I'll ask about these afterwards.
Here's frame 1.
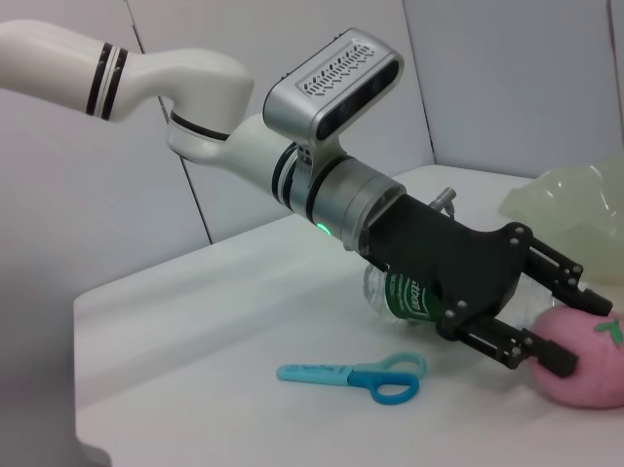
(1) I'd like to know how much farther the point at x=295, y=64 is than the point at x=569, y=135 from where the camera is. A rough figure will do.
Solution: ~19 cm
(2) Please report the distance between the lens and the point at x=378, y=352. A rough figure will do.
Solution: ~48 cm
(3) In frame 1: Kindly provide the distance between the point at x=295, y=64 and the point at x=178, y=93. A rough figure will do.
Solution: ~47 cm
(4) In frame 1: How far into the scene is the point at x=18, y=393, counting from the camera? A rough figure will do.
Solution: ~85 cm
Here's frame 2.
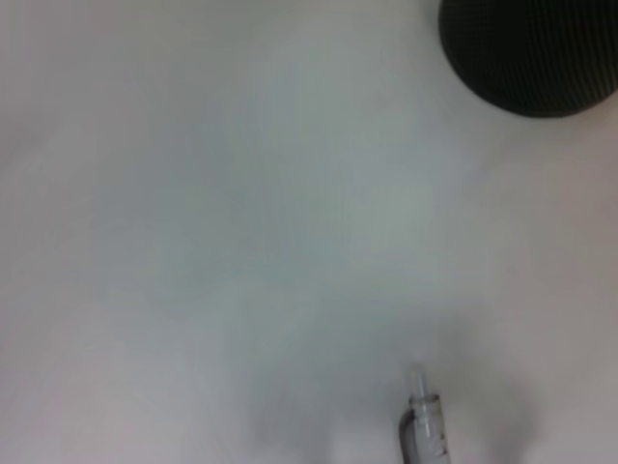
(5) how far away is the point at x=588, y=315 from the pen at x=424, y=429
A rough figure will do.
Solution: ~7 cm
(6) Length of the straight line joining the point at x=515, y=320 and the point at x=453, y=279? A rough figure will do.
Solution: ~3 cm
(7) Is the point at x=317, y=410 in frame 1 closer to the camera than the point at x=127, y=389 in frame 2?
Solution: nope
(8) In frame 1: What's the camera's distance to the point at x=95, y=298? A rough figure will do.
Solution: ~80 cm
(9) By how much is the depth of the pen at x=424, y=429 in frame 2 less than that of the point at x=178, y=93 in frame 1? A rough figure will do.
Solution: 26 cm
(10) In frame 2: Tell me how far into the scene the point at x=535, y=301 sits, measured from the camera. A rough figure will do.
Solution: ~22 cm
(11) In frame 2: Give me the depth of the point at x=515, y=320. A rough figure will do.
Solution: ~22 cm
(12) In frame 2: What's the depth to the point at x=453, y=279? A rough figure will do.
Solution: ~22 cm
